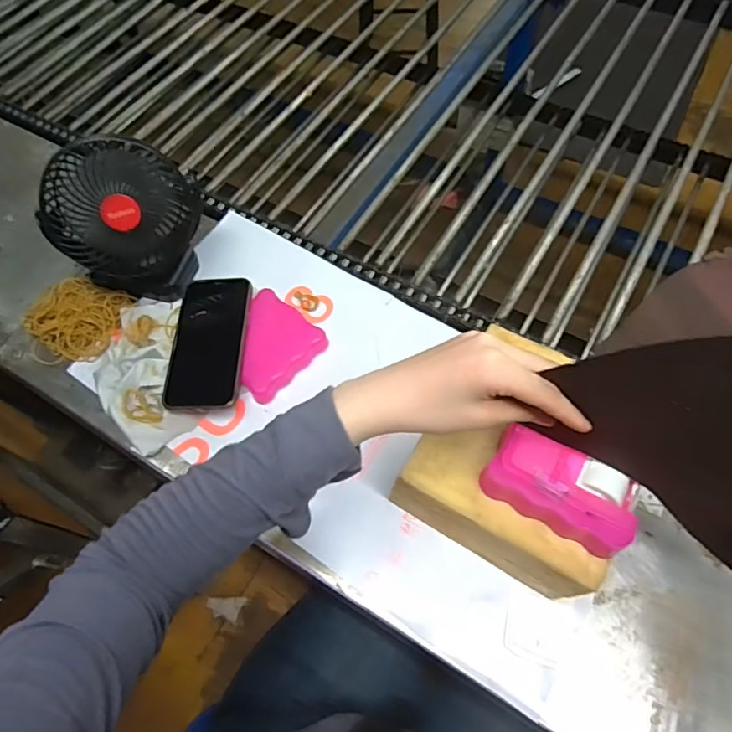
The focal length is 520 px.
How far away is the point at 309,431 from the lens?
1.139 feet

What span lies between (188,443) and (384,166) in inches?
21.40

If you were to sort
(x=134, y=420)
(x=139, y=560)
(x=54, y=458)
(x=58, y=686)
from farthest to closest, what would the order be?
(x=54, y=458), (x=134, y=420), (x=139, y=560), (x=58, y=686)

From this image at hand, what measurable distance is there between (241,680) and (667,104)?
0.96m

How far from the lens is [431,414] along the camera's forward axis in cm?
34.1

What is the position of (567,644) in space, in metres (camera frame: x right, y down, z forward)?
(0.176, 0.243, 0.454)

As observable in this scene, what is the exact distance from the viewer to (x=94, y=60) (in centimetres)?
100.3

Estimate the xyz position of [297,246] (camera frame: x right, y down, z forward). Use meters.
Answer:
(-0.090, -0.157, 0.684)

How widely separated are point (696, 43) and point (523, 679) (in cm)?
96.2

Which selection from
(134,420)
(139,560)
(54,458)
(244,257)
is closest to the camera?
(139,560)

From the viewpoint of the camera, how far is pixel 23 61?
982 millimetres

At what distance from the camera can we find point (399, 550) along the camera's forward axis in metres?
0.49

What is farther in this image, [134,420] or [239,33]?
[239,33]

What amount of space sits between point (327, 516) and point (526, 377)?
281 mm

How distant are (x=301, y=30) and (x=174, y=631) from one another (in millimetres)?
1231

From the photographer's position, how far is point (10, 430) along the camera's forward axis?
1.35 metres

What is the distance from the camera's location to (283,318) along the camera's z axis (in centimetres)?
59.5

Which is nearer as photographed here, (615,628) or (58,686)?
(58,686)

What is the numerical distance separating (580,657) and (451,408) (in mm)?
283

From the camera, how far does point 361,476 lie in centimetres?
52.7

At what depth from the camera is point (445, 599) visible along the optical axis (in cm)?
48.4

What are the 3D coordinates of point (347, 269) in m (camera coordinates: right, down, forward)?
(-0.023, -0.124, 0.670)

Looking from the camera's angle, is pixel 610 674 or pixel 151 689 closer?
pixel 610 674
